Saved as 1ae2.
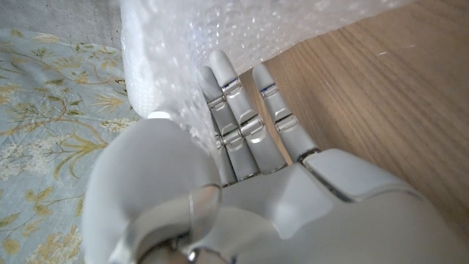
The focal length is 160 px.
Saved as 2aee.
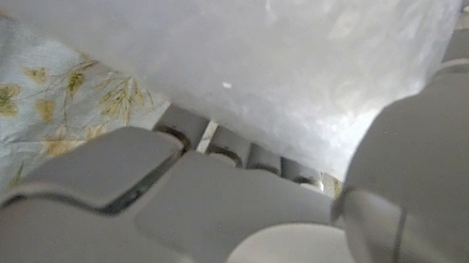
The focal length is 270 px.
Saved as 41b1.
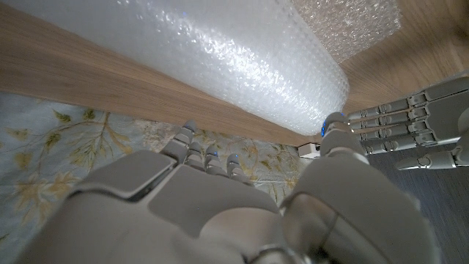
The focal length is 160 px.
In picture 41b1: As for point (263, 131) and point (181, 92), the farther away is point (263, 131).
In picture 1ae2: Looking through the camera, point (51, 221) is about 32.5 cm away.
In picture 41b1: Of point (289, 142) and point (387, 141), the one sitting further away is point (289, 142).
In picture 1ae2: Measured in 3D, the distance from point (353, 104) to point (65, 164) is 58.3 cm.
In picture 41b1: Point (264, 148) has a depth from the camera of 64.9 cm.
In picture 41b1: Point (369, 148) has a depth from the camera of 32.6 cm.
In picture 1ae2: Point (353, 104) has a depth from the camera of 16.3 cm.
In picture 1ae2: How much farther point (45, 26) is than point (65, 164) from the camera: 33.7 cm.
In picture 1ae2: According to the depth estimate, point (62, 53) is 66.4 cm from the camera.
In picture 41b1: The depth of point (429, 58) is 31.9 cm.
